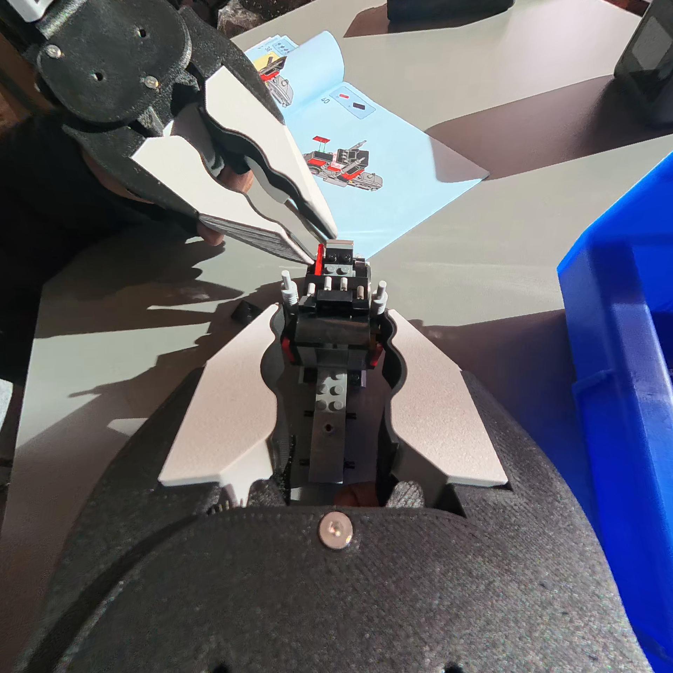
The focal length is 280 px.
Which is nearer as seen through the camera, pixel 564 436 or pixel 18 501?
pixel 564 436

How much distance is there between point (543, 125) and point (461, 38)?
155 mm

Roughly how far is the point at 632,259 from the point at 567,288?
23 mm

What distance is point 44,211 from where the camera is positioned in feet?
0.735

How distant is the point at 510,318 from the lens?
165mm

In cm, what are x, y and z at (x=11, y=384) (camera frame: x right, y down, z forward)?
(-25.5, 3.8, 22.2)

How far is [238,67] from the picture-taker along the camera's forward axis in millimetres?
150

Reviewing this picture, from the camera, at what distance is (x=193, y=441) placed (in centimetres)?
6.9

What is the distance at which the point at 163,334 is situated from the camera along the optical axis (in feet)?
0.688

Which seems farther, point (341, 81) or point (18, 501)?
point (341, 81)

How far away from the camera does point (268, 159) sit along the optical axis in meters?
0.154

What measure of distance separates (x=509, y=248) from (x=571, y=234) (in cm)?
3.7

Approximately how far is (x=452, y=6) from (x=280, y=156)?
1.050 feet

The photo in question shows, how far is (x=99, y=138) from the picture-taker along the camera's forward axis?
0.455 ft

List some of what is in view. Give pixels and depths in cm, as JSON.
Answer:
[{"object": "red tile", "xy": [320, 259], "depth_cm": 16.2}, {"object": "open light-blue instruction booklet", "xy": [382, 182], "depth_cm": 22.7}]

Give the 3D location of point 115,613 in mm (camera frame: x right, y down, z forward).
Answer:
(-32, 40, 41)

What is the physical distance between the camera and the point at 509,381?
0.152 meters

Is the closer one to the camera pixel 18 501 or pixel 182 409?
pixel 182 409
